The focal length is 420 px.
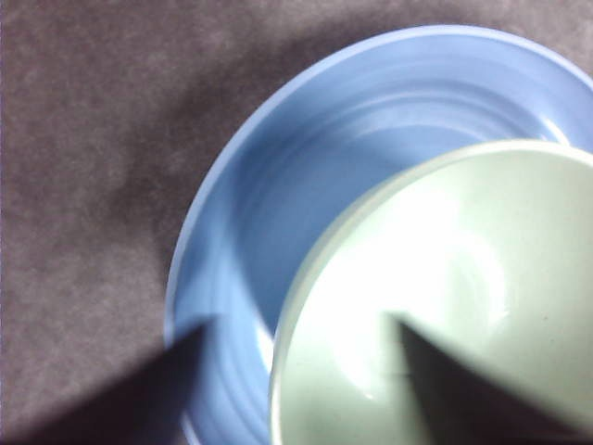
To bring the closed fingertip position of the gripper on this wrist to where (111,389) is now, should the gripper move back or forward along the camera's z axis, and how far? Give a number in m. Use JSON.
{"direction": "back", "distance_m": 0.041}

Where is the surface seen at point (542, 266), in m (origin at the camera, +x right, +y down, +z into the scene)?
(0.090, 0.016, 0.159)

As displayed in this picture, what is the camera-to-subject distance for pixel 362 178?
164 mm

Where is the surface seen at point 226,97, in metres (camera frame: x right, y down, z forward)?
(-0.028, -0.046, 0.153)

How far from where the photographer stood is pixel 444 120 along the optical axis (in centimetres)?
16.5

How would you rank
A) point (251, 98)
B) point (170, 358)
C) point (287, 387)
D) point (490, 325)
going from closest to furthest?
point (170, 358) < point (287, 387) < point (251, 98) < point (490, 325)

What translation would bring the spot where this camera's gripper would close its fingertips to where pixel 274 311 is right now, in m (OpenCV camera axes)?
(-0.012, 0.004, 0.038)

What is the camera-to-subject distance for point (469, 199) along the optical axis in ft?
0.49

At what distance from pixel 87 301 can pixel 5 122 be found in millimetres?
66

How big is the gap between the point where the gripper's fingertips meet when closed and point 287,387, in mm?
26

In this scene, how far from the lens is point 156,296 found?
158 millimetres

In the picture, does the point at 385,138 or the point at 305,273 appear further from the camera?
the point at 385,138

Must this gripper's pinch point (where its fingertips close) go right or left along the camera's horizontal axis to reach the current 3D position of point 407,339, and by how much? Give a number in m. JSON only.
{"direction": "right", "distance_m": 0.024}

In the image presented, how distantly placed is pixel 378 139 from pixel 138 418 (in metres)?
0.12

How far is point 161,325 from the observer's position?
0.523ft

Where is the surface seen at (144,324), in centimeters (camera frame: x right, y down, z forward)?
(-6.0, 3.8, 15.8)

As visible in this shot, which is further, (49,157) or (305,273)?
(49,157)

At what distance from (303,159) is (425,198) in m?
0.05

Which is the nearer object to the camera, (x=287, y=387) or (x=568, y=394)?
(x=287, y=387)

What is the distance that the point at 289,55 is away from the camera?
15.6 cm

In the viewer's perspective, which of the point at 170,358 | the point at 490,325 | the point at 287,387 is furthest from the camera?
the point at 490,325

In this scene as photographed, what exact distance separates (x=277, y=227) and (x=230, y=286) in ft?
0.09

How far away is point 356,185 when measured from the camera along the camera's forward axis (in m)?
0.16

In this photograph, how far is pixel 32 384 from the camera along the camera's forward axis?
0.15 meters

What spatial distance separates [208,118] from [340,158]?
2.01 inches

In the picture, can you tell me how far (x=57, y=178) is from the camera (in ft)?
0.48

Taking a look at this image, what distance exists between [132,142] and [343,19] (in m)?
0.09
